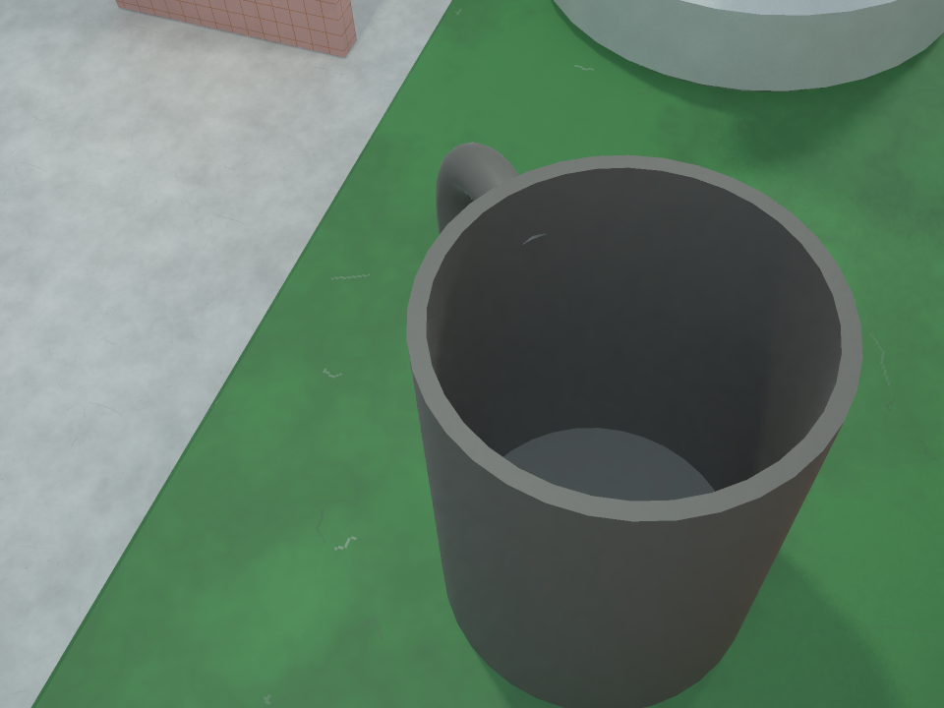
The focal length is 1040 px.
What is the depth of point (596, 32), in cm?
32.2
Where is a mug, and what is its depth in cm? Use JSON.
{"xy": [624, 395], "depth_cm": 23.2}
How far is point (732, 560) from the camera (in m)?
0.156
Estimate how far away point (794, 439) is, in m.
0.180
